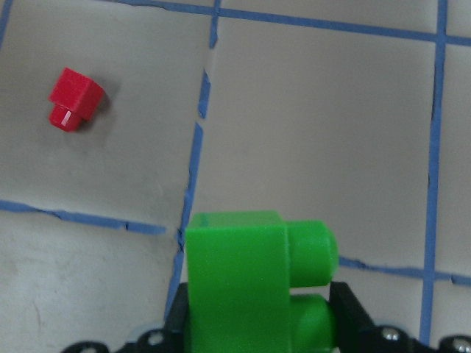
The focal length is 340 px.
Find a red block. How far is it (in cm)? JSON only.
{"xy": [76, 95], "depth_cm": 32.8}
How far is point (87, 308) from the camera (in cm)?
33.2
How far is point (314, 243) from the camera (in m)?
0.135
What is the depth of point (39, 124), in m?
0.361
